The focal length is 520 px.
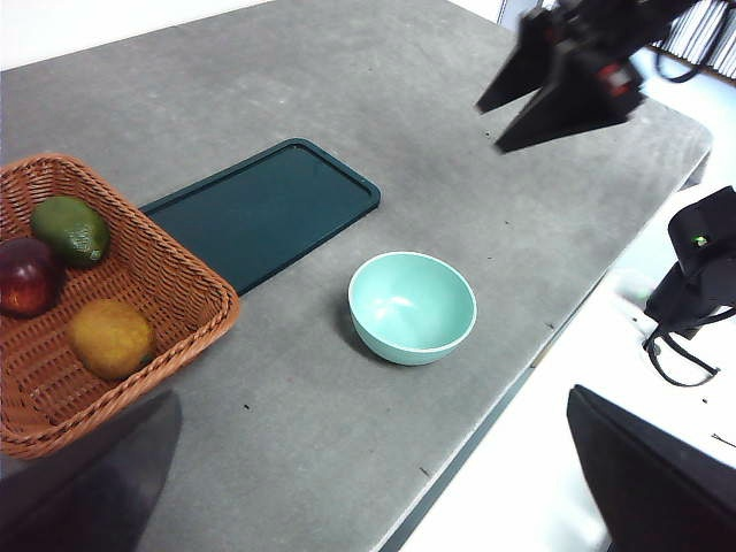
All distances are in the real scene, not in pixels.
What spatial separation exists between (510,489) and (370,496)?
118 mm

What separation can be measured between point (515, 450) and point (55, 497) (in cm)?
43.2

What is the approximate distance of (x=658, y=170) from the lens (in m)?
0.79

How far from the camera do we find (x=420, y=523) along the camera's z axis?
1.341 feet

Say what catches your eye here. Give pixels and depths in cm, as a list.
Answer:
- yellow-brown fruit (71,231): 47.0 cm
- plate (265,206): 61.2 cm
- desk (381,105): 80.4 cm
- bowl (411,305): 53.4 cm
- wicker basket (173,269): 47.0 cm

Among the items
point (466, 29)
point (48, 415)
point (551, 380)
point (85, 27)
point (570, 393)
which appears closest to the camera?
point (570, 393)

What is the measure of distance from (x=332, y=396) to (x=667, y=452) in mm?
393

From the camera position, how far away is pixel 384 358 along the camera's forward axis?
484 millimetres

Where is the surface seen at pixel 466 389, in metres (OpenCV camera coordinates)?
(0.084, 0.106, 0.489)

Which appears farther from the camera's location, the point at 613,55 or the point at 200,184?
the point at 200,184

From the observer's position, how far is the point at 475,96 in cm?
86.5

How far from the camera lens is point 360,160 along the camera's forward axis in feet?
2.31

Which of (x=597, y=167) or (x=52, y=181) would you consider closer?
(x=52, y=181)

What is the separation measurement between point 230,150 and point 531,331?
0.44m

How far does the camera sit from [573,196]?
0.72m

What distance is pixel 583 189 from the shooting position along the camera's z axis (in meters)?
0.73

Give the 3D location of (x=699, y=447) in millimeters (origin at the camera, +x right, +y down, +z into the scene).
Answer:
(295, 157, 479)

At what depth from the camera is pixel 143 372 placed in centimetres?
38.5
